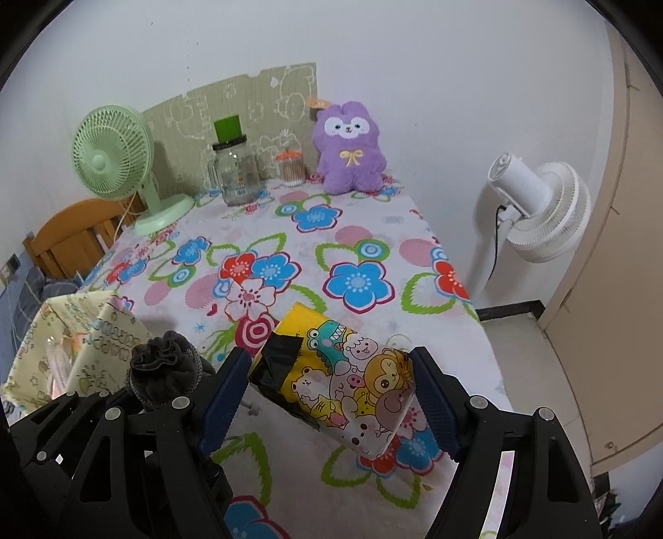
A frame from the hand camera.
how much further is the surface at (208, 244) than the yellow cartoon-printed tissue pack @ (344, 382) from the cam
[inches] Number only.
11.4
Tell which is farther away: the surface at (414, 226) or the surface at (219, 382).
surface at (414, 226)
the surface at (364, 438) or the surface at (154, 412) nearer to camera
surface at (154, 412)
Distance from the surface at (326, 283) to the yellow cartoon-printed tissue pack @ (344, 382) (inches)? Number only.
7.9
